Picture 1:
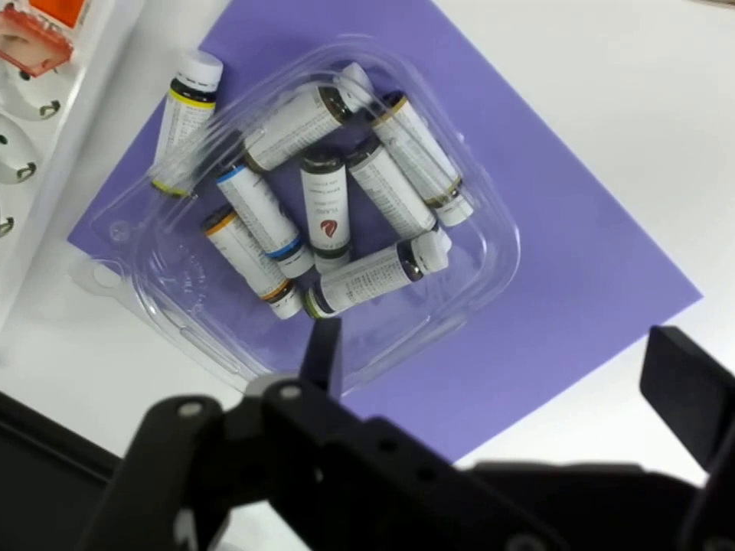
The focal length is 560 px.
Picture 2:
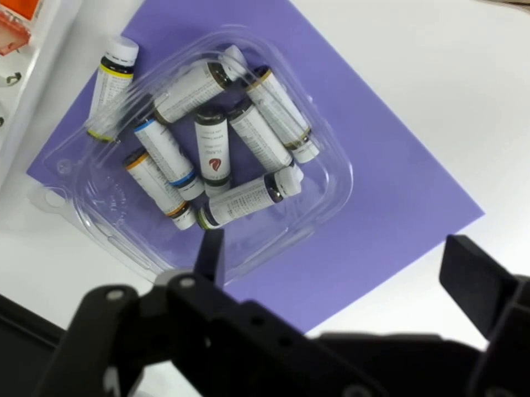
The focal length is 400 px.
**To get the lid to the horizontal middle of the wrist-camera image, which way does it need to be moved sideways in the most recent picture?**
right

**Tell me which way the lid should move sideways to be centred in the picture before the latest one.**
right

